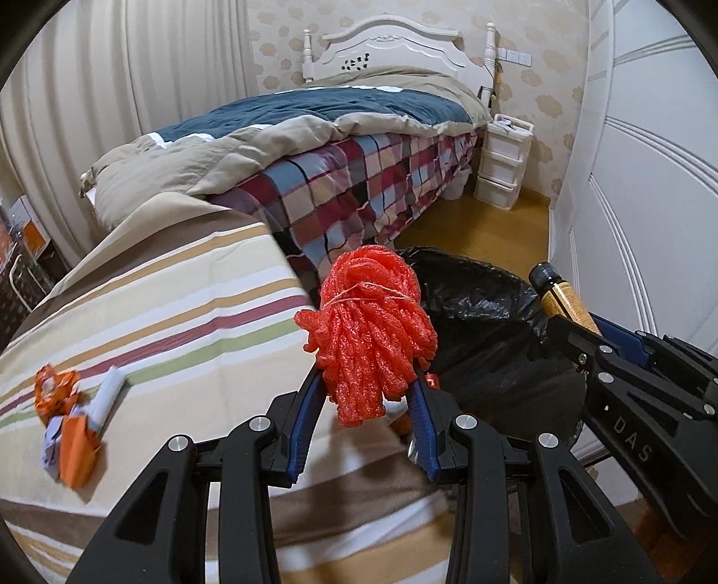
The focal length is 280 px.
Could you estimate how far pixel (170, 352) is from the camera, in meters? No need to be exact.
approx. 0.16 meters
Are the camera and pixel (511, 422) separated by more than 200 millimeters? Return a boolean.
true
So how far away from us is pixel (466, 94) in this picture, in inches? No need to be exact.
approx. 48 inches
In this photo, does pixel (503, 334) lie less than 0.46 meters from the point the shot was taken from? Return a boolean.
true
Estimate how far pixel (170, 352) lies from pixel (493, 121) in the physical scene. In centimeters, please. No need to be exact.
approx. 185 centimeters
